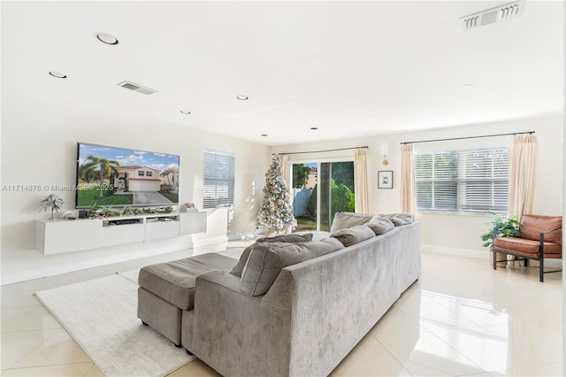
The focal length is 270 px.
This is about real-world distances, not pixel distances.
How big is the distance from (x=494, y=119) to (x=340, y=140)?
117 inches

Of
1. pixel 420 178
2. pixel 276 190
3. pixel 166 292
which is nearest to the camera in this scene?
pixel 166 292

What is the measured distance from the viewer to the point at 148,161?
15.5 feet

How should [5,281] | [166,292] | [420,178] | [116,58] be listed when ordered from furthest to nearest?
[420,178], [5,281], [116,58], [166,292]

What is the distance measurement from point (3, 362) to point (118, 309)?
34.5 inches

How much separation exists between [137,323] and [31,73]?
2918 mm

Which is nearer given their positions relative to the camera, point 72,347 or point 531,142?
point 72,347

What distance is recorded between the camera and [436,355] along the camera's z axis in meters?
2.08

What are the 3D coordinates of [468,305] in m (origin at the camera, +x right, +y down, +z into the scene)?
(2.02, 1.28, 2.96)

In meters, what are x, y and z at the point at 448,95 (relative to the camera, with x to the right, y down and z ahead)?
(2.12, -1.19, 3.47)

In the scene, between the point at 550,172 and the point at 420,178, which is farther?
the point at 420,178

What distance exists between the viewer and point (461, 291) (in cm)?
337

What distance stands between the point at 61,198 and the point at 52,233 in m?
0.63

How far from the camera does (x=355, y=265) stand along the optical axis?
2.02m

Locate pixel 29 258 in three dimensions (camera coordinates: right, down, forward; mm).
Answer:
(-3355, 931, 3600)

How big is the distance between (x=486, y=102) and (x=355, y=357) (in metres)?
3.73

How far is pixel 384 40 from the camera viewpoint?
7.40 ft

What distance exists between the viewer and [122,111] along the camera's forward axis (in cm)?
445

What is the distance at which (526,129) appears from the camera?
4672 mm

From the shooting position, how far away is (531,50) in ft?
7.85

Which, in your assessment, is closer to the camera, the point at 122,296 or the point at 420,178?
the point at 122,296

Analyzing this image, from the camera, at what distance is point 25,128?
3520 mm

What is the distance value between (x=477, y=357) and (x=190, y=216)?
4499 mm
